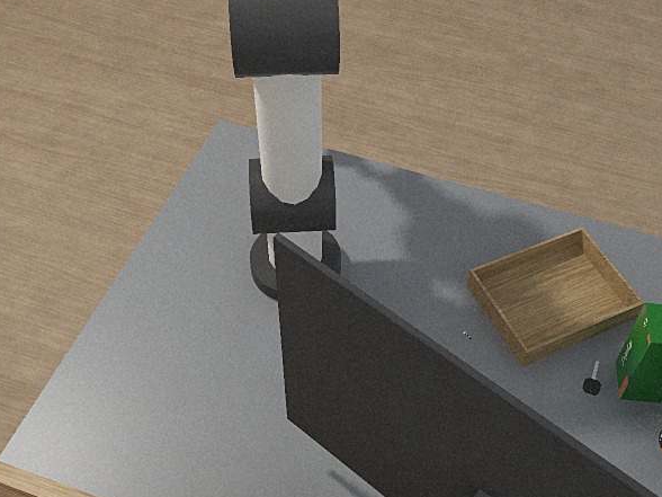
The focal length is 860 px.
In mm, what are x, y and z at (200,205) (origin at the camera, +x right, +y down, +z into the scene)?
(-218, -72, 1461)

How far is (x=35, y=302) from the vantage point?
2350 millimetres

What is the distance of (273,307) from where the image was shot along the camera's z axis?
4.370 ft

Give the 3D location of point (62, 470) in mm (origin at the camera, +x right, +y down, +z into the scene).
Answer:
(-358, 296, 1167)

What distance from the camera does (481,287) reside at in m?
1.308

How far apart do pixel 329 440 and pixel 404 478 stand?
0.412 ft

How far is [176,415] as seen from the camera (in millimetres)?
1217

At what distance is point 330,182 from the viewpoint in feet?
3.918

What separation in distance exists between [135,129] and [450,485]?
210.6 cm

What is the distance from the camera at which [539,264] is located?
4.530 feet

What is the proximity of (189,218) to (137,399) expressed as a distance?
34.0 cm

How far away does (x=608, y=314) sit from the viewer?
1.319m

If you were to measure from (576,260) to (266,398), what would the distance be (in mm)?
549

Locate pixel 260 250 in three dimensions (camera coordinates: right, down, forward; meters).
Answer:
(-0.110, 0.004, 1.356)

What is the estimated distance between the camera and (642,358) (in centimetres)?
114.4

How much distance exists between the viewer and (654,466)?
1168 millimetres
